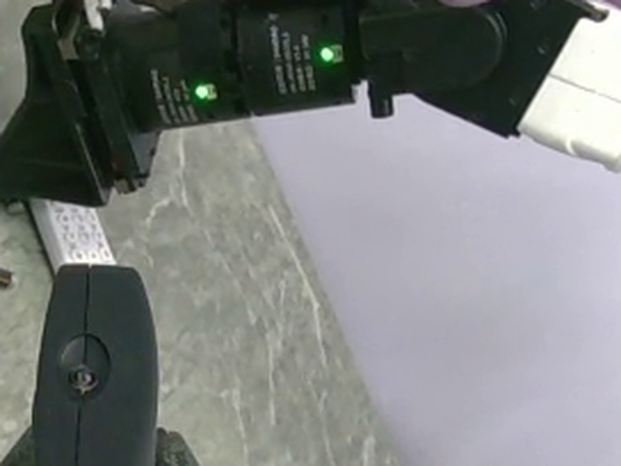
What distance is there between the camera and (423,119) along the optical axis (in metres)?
0.835

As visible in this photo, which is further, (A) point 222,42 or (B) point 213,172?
(B) point 213,172

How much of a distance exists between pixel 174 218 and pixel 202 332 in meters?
0.091

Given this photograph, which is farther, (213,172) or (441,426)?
(441,426)

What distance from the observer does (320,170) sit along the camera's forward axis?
87.4 centimetres

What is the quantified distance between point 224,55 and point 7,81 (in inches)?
8.21

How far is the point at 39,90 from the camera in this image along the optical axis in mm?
417

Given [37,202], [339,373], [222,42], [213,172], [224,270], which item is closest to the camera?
[222,42]

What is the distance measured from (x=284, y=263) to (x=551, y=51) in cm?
43.2

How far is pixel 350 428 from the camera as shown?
2.517ft

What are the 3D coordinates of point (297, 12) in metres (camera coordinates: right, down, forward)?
(-0.007, -0.094, 0.404)

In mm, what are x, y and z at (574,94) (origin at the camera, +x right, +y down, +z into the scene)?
(103, -54, 389)

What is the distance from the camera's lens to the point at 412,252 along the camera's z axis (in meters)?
0.848

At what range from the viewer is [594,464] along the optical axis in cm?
80.4

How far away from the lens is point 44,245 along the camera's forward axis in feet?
1.647

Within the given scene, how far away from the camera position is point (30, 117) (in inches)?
16.97

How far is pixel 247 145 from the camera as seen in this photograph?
0.827m

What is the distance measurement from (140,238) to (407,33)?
28.5cm

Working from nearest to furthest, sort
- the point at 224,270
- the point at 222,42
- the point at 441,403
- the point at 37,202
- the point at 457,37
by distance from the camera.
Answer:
the point at 457,37
the point at 222,42
the point at 37,202
the point at 224,270
the point at 441,403

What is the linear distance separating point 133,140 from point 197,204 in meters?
0.271

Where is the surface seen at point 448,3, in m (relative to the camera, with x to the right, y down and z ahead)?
(0.052, -0.088, 0.374)

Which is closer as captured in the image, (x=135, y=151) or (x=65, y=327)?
(x=65, y=327)

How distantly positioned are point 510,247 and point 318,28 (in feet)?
1.498
